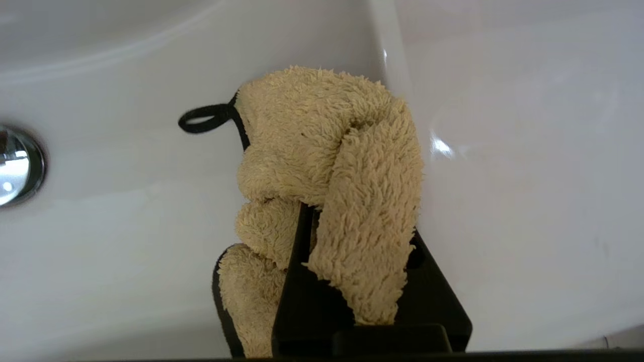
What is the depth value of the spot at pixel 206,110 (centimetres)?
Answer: ~26.0cm.
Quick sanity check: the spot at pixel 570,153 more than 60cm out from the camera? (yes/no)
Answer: No.
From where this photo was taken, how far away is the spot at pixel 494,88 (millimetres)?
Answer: ~242mm.
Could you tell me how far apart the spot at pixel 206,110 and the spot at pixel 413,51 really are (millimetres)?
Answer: ~167mm.
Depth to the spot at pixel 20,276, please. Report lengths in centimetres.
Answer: ~26.4cm.
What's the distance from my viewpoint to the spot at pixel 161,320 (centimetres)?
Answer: ~26.4cm.
